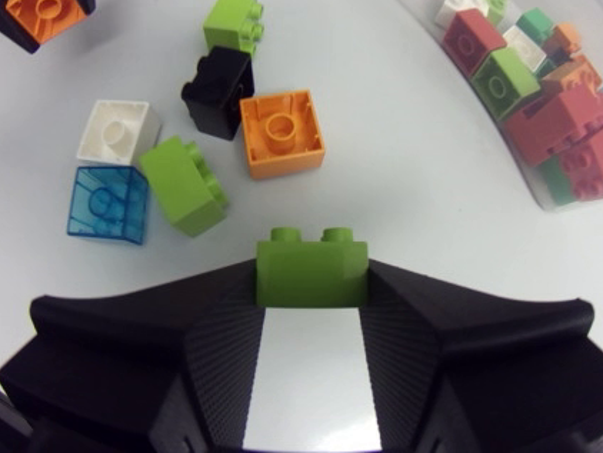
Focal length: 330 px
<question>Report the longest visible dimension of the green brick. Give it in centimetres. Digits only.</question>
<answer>3.0</answer>
